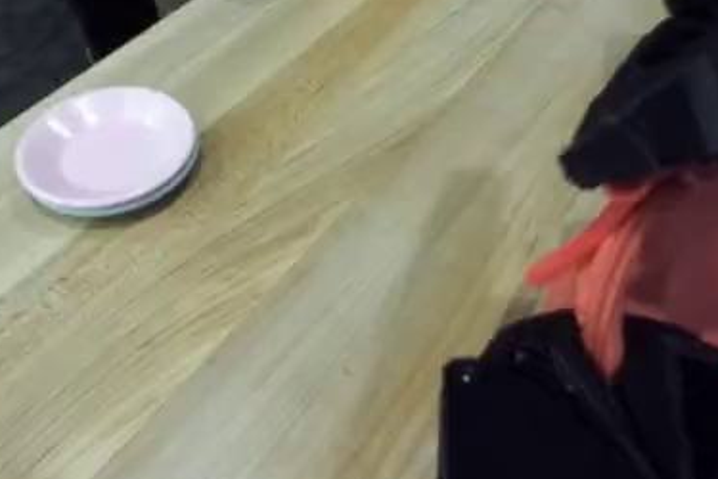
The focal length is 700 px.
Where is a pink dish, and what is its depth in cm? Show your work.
Pixel: (108, 144)
Opposite edges: (18, 174), (196, 130)
Apparent size = √((196 - 18)² + (174 - 130)²) = 183 px
True size ≈ 7.9 cm
Depth = focal length × true size / apparent size = 700 × 7.9 / 183 = 30.2 cm
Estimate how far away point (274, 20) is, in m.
0.41
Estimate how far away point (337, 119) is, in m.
0.36
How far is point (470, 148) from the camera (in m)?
0.35
